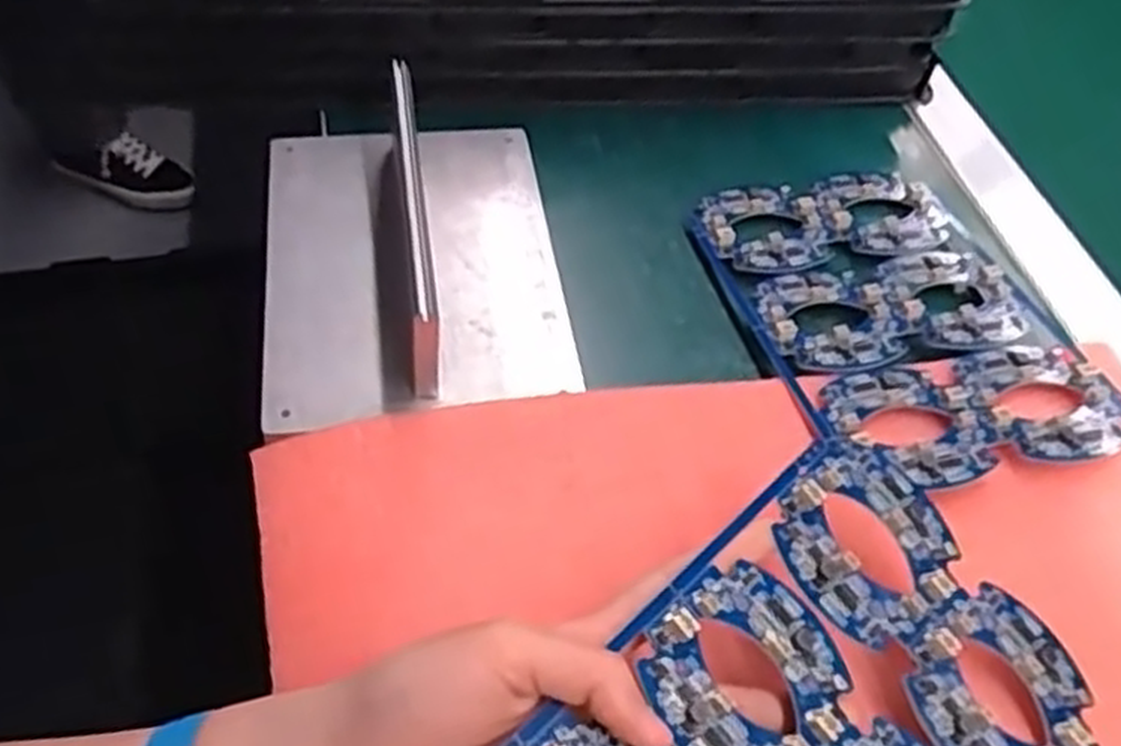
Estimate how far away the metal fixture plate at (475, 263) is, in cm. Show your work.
Edges: (262, 329), (573, 331)
Actual size ≈ 14.9 cm
Size in the image = √((573 - 262)² + (331 - 329)²) = 311 px
Focal length ≈ 980 px
Distance from the camera = focal length × actual size / size in the image = 980 × 14.9 / 311 = 47.0 cm
